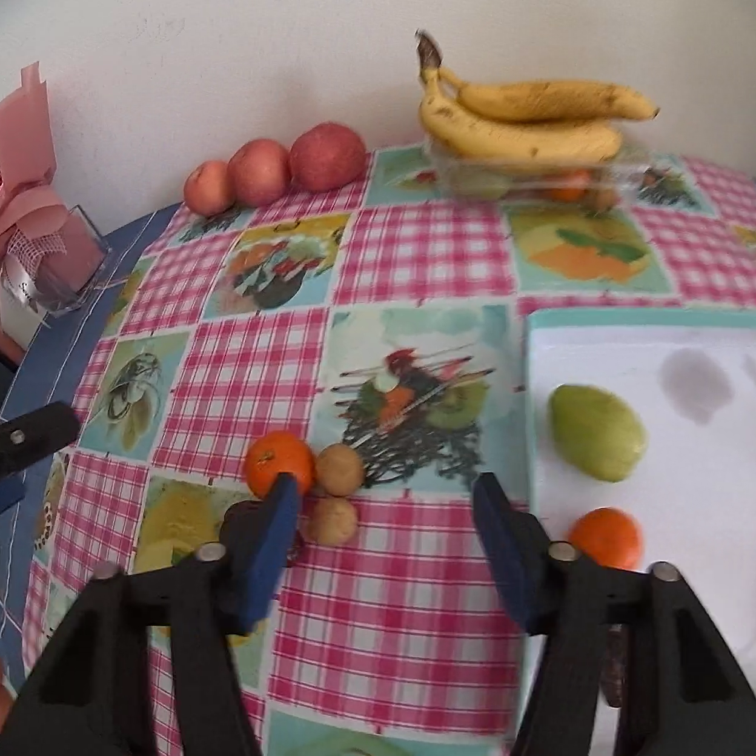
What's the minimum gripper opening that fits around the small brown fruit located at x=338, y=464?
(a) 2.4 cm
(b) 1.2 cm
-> a
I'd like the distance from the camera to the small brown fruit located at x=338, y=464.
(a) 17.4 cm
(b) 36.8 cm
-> a
